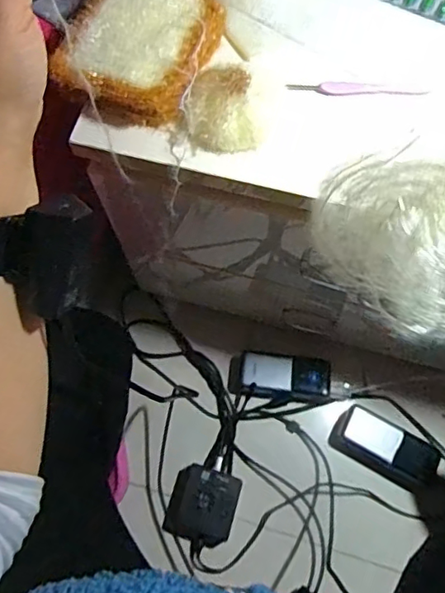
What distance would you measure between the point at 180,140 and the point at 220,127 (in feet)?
0.135

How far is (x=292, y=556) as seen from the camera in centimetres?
80.9

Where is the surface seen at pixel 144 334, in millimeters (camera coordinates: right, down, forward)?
(-127, 56, 898)

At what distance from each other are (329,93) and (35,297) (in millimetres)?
294

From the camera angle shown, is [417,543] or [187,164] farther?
[417,543]

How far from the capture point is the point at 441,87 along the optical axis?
459 mm

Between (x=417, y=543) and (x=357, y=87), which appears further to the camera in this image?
(x=417, y=543)

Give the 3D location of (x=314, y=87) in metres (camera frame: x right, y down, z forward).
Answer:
(0.079, -0.181, 0.454)

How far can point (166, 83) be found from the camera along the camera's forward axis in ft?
1.351

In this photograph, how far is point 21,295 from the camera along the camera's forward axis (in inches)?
12.88

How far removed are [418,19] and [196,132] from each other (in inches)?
9.61

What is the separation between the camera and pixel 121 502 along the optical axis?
81.6 cm

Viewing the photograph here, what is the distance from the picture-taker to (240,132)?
425 mm

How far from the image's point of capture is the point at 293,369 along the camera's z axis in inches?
32.63

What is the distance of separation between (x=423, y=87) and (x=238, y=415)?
21.24 inches

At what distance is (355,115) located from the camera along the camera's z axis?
45.0 cm

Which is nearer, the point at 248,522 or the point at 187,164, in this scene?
the point at 187,164

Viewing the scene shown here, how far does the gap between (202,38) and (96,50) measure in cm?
9.0

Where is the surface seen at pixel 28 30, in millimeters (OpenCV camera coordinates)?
(-102, -139, 265)

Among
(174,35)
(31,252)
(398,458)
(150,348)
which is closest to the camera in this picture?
(31,252)

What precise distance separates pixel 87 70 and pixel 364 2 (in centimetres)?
26.9

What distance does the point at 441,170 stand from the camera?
0.233 meters

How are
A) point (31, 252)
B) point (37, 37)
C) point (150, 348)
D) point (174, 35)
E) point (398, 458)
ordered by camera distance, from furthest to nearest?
point (150, 348), point (398, 458), point (174, 35), point (31, 252), point (37, 37)
